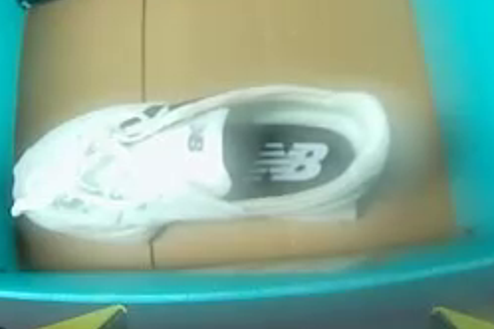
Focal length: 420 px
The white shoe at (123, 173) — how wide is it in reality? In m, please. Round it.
Something like 0.07m.
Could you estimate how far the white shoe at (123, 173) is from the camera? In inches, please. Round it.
Looks like 10in.
